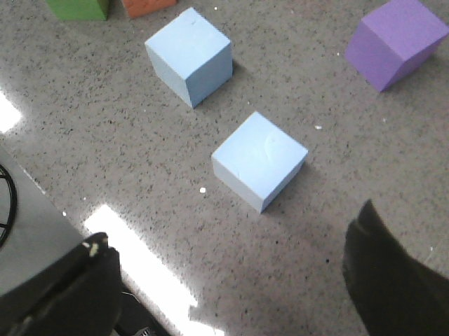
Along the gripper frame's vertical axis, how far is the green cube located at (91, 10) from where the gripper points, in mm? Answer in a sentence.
The gripper's vertical error to the green cube located at (91, 10), expressed in its own frame, is 91 mm up.
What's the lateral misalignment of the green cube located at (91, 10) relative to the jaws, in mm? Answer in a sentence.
The arm's lateral step to align the jaws with the green cube located at (91, 10) is 157 mm left.
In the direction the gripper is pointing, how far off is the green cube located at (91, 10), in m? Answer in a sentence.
The axial distance from the jaws to the green cube located at (91, 10) is 0.34 m.
